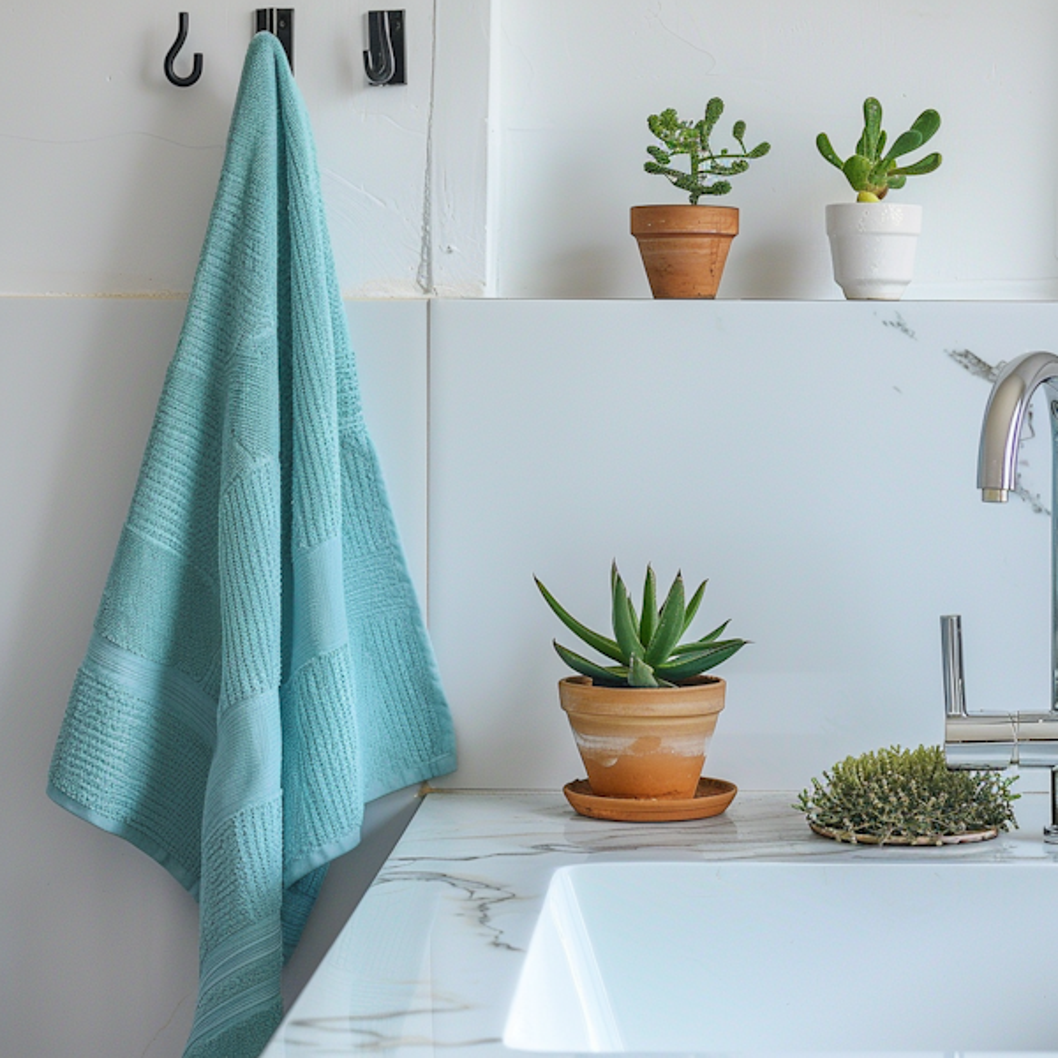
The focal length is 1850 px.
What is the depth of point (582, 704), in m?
1.212
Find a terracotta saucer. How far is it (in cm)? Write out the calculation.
Position in the image: (651, 810)
Edge pixels: (572, 804), (734, 797)
Size in the image = √((734 − 572)² + (804 − 797)²) = 162 px
Actual size ≈ 10.7 cm
Depth = focal length × actual size ÷ size in the image = 1850 × 10.7 ÷ 162 = 122.2 cm
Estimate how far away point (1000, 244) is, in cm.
135.0
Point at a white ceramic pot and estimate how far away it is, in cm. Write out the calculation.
Position in the image: (873, 247)
Edge pixels: (873, 203), (873, 300)
Size in the image = 300 − 203 = 97 px
Actual size ≈ 6.8 cm
Depth = focal length × actual size ÷ size in the image = 1850 × 6.8 ÷ 97 = 129.7 cm
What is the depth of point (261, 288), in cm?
124.2
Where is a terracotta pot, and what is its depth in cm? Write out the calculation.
Position in the image: (642, 734)
Edge pixels: (573, 730), (711, 737)
Size in the image = √((711 − 573)² + (737 − 730)²) = 138 px
Actual size ≈ 9.0 cm
Depth = focal length × actual size ÷ size in the image = 1850 × 9.0 ÷ 138 = 120.7 cm
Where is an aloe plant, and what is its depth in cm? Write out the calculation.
Position in the image: (646, 637)
Edge pixels: (556, 642), (745, 644)
Size in the image = √((745 − 556)² + (644 − 642)²) = 189 px
Actual size ≈ 12.5 cm
Depth = focal length × actual size ÷ size in the image = 1850 × 12.5 ÷ 189 = 122.4 cm
